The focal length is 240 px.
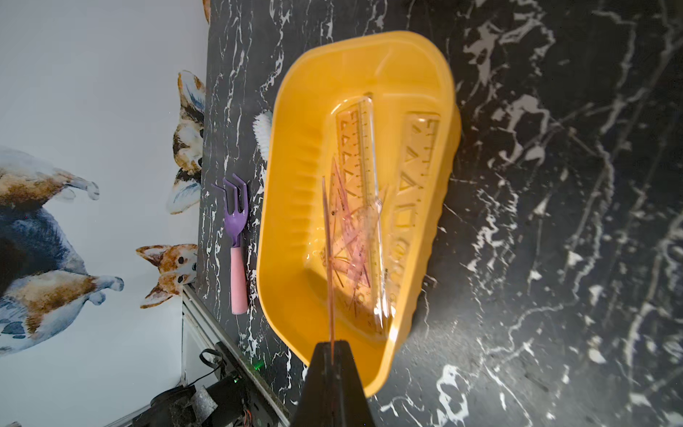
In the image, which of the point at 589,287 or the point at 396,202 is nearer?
the point at 589,287

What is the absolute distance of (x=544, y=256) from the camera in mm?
164

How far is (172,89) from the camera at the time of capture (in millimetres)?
513

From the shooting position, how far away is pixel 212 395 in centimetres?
37.9

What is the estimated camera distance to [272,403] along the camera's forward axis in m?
0.370

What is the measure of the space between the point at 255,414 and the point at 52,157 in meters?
0.537

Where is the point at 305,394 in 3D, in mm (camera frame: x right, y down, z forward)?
(-10, 46, 66)

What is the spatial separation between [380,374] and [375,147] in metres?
0.178

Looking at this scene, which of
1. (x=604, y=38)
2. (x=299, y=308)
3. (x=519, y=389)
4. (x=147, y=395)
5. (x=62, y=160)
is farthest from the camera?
(x=147, y=395)

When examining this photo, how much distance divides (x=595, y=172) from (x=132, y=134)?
675 mm

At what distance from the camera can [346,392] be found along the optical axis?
6.7cm

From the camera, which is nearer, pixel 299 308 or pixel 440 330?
pixel 440 330

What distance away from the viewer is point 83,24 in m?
0.402

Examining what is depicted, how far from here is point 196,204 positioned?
23.38 inches

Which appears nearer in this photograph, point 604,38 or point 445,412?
point 604,38

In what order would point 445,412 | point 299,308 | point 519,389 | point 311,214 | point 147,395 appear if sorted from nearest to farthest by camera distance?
point 519,389, point 445,412, point 299,308, point 311,214, point 147,395

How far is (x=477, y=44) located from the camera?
0.184 m

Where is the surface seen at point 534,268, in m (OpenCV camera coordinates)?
(0.128, 0.034, 0.167)

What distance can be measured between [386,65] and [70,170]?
577 mm

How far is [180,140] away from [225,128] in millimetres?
188

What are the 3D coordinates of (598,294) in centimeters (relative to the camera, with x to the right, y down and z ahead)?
(15.1, 4.4, 14.9)

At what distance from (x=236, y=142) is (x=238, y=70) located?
0.110 m

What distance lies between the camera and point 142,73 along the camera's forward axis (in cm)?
47.2
